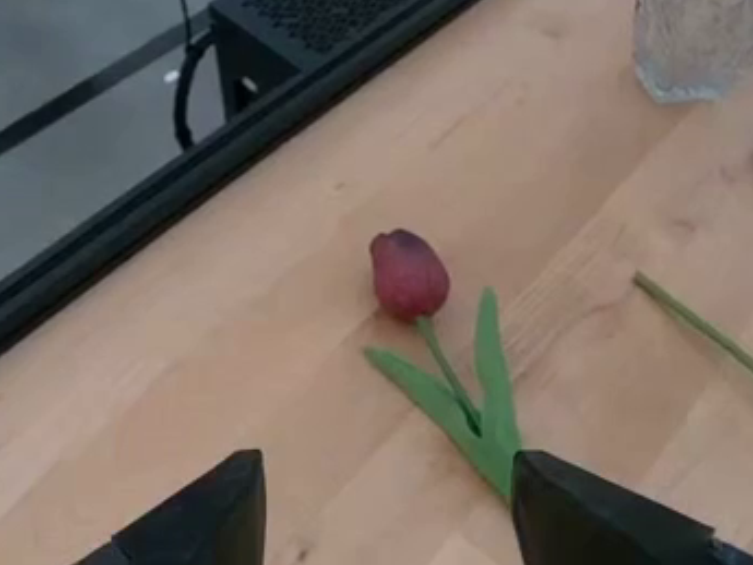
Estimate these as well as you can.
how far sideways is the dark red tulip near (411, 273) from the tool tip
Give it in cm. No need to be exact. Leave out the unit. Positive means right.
3
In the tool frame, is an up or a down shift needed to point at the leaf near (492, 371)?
down
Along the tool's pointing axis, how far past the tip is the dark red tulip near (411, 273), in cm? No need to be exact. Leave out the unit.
22
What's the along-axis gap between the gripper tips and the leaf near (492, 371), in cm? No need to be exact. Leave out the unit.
20
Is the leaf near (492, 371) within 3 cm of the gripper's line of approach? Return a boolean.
false
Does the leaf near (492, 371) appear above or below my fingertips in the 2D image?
above
